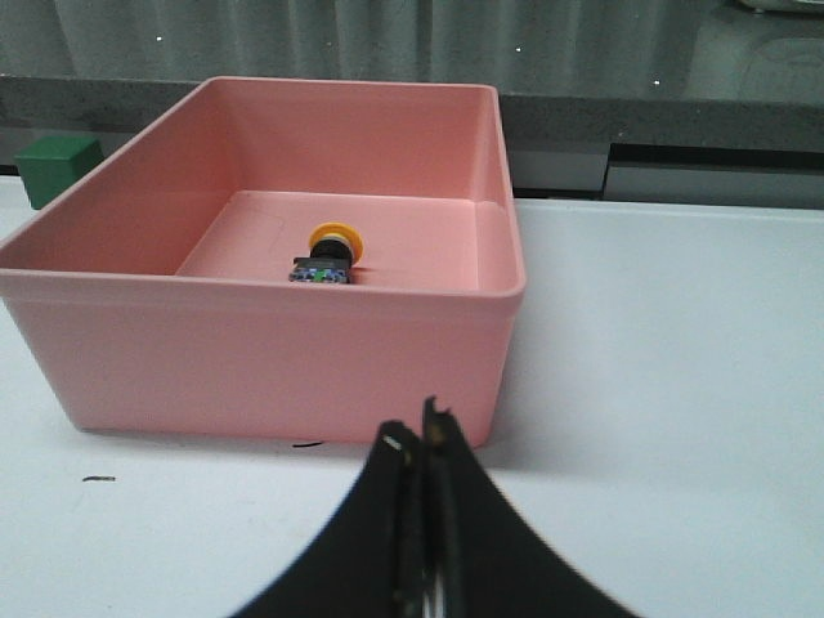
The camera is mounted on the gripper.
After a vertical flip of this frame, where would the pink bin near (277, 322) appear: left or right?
Left
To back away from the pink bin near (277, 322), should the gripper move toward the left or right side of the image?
Right
